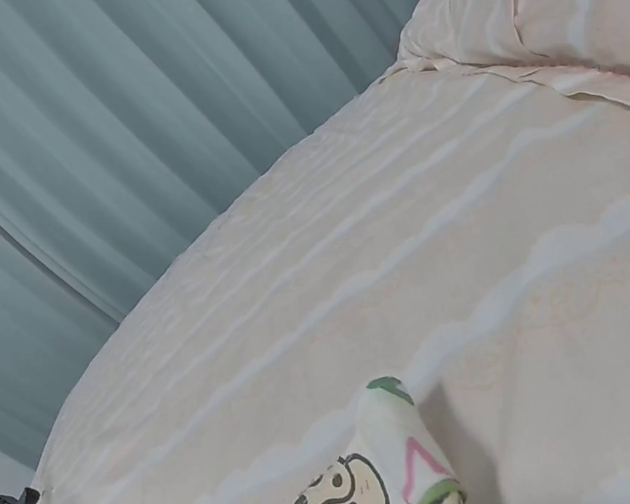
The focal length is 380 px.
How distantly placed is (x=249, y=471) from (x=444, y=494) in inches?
4.34

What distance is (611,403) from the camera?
62 mm

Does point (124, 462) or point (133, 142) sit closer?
point (124, 462)

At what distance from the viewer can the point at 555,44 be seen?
200 mm

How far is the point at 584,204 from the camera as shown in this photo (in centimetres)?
11.5

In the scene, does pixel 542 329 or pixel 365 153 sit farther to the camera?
pixel 365 153

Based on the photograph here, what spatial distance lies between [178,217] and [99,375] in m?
0.64

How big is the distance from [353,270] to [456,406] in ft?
0.40

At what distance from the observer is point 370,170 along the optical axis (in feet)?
1.07

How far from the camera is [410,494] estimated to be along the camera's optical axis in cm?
7.3

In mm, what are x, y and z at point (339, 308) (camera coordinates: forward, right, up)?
(191, 12, -28)

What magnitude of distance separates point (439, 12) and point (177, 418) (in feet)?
1.76

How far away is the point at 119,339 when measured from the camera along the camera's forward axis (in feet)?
3.09

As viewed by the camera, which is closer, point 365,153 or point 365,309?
point 365,309

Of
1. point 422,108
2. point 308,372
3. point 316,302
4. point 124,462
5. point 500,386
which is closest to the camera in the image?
point 500,386

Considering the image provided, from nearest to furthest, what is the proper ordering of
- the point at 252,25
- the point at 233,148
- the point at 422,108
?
the point at 422,108
the point at 252,25
the point at 233,148

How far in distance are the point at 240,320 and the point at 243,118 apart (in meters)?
1.06

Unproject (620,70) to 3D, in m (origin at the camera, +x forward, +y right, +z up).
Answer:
(0.156, 0.154, 0.111)

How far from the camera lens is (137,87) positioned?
118.4 centimetres

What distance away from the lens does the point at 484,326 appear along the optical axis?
0.11 m

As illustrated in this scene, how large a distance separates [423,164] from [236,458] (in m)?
0.21

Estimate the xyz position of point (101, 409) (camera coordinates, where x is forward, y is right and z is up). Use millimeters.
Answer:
(558, -354, -226)

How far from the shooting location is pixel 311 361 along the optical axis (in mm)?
176
